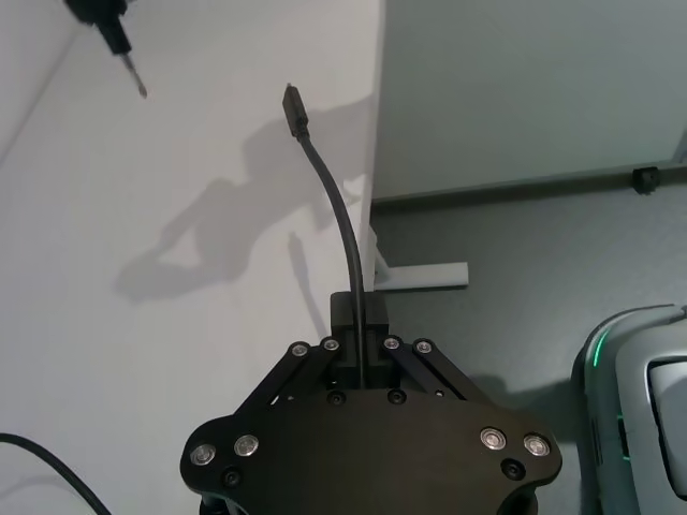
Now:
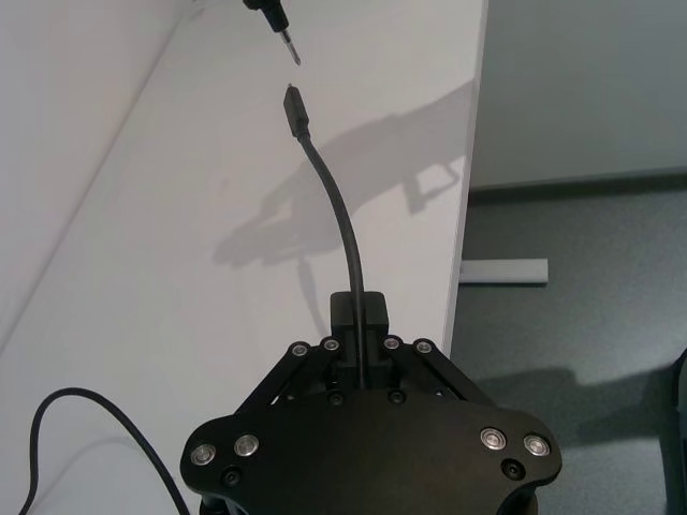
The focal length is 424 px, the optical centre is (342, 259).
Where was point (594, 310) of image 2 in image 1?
[510, 308]
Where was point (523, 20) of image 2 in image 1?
[428, 40]
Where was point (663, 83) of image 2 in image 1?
[553, 99]
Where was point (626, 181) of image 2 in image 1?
[530, 187]
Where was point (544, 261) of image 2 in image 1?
[464, 264]
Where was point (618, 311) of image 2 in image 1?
[531, 307]
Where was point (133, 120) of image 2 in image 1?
[26, 139]
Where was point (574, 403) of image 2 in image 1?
[498, 397]
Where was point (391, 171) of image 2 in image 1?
[299, 188]
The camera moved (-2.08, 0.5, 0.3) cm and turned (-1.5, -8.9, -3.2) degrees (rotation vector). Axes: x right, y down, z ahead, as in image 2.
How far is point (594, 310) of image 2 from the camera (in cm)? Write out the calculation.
Match in image 1: (510, 308)
Lens distortion: small
With the camera's turn undone = (510, 308) rotated by (1.5, 8.9, 3.2) degrees = (588, 312)
Disparity in x = 588 - 594 = -6 px, too small to triangulate
Depth ≈ 123.5 cm
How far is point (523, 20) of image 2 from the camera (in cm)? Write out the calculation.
Match in image 1: (428, 40)
Lens distortion: small
With the camera's turn undone = (428, 40) rotated by (1.5, 8.9, 3.2) degrees = (515, 22)
Disparity in x = 515 - 523 = -8 px, too small to triangulate
Depth ≈ 98.9 cm
